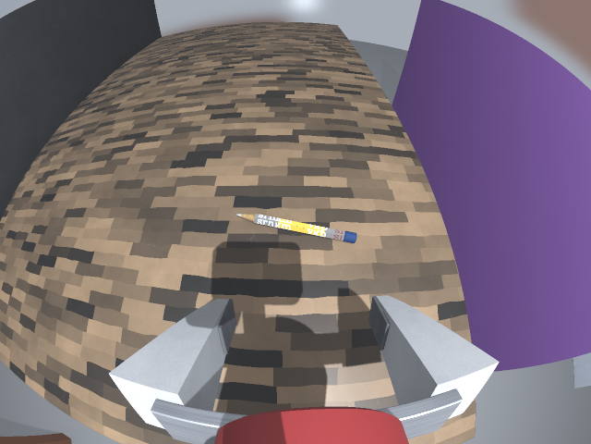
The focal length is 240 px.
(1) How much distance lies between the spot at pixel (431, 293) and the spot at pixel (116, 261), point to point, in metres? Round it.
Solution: 0.32
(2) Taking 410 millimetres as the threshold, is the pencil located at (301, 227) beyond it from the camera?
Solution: no
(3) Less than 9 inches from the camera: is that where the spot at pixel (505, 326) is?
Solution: no
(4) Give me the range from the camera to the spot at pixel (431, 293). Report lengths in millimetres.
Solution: 194
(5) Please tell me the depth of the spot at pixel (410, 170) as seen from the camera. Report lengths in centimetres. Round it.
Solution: 28
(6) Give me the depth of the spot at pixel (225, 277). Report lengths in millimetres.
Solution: 199
